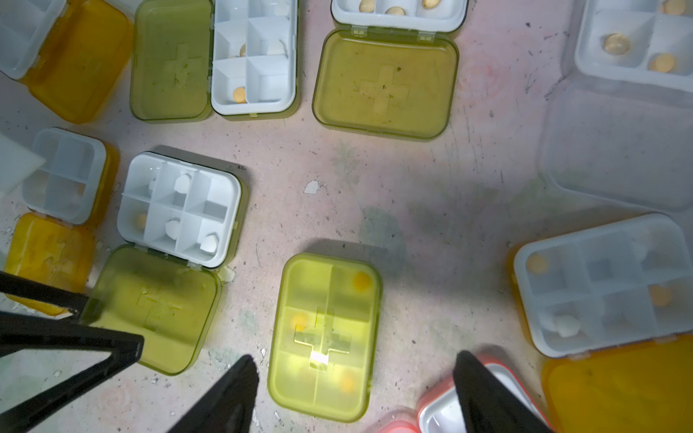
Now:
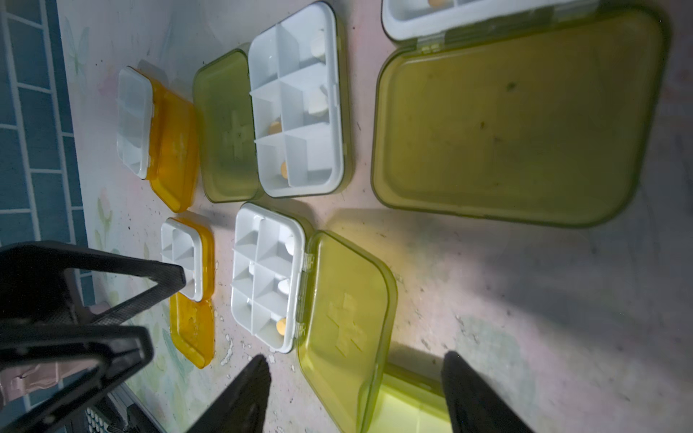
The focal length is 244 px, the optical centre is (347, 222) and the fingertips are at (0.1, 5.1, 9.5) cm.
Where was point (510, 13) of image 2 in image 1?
[400, 27]
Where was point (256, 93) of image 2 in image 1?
[220, 27]
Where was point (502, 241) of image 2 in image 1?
[390, 156]
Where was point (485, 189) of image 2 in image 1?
[383, 123]
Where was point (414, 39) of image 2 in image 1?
[350, 24]
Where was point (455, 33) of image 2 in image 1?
[372, 28]
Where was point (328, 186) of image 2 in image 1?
[281, 105]
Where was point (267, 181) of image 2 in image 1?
[217, 101]
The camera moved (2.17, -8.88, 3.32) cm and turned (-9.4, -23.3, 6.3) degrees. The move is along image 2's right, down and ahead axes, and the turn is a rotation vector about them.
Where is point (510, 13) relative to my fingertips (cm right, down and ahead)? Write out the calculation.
In image 1: (400, 27)
Lens distortion: small, but non-square pixels can throw off triangulation
Estimated depth ≈ 9.3 cm
Right of the camera ≈ 6.2 cm
Down from the camera ≈ -7.5 cm
Offset = (right, down, depth) − fingertips = (6.2, -7.5, 9.3) − (0.1, 5.1, 9.5) = (6.1, -12.6, -0.2) cm
If I closed now, would that point be between the fingertips? no
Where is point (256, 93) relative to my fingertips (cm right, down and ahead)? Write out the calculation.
In image 1: (220, 27)
Lens distortion: small, but non-square pixels can throw off triangulation
Estimated depth ≈ 16.0 cm
Right of the camera ≈ -6.0 cm
Down from the camera ≈ -7.9 cm
Offset = (right, down, depth) − fingertips = (-6.0, -7.9, 16.0) − (0.1, 5.1, 9.5) = (-6.1, -13.0, 6.5) cm
If I closed now, would that point be between the fingertips? no
